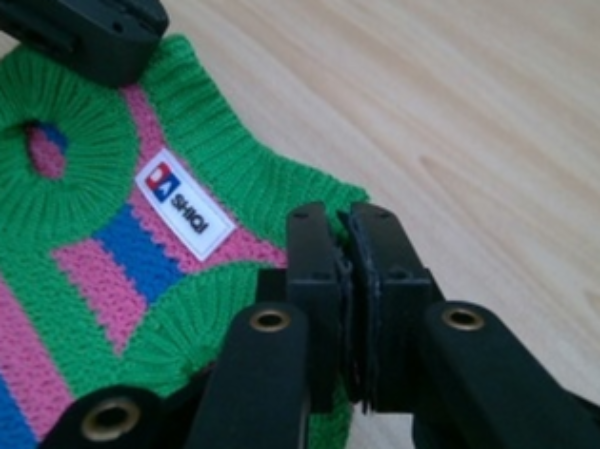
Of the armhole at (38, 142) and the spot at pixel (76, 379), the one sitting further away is the armhole at (38, 142).
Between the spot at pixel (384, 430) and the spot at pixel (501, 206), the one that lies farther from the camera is the spot at pixel (501, 206).
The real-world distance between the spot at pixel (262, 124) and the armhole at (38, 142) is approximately 8.5 centimetres.
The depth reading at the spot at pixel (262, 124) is 20.4 centimetres.
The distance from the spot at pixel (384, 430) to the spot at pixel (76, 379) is 8.6 centimetres.
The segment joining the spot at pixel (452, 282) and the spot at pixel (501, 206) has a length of 4.0 centimetres.
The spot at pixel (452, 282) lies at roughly 16.7 centimetres from the camera.
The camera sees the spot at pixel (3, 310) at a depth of 13.3 centimetres.
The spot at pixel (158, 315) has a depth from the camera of 12.9 centimetres.
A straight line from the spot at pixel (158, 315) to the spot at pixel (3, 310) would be 4.4 centimetres long.
